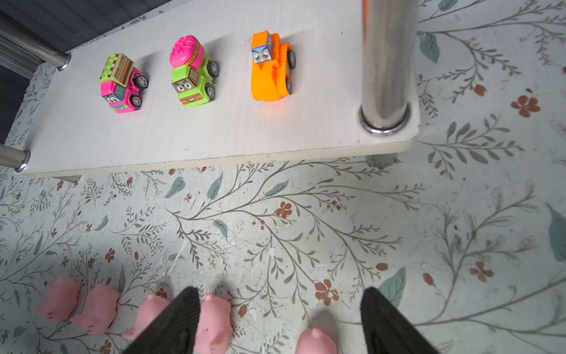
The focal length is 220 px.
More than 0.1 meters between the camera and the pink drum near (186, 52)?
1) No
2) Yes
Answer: 2
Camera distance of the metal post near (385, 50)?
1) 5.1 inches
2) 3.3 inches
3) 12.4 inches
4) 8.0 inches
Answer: 2
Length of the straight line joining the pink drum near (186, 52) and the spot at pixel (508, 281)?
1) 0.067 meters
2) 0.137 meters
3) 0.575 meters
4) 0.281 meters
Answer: 4
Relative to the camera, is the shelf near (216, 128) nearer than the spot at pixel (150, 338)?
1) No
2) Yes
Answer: 1
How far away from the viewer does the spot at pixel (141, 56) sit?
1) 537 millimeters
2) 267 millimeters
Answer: 2
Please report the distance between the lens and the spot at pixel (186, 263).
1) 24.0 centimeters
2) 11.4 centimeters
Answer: 1
